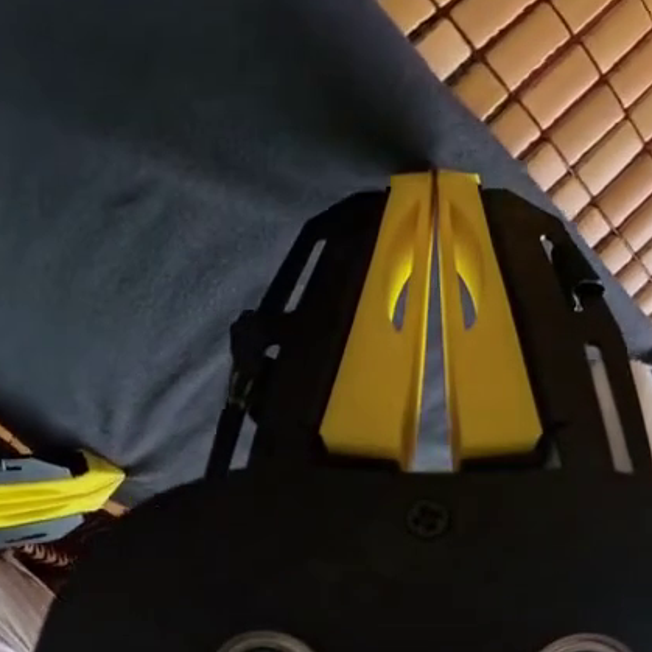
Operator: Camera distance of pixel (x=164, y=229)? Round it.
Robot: 0.19 metres.
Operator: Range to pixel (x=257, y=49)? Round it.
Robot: 0.14 metres.
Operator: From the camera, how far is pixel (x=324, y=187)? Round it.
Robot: 0.18 metres.
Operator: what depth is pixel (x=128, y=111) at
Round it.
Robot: 0.16 metres.
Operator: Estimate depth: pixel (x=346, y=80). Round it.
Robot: 0.15 metres.
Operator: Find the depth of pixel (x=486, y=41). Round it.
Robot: 0.14 metres.
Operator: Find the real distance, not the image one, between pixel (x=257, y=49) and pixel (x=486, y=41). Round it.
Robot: 0.10 metres.
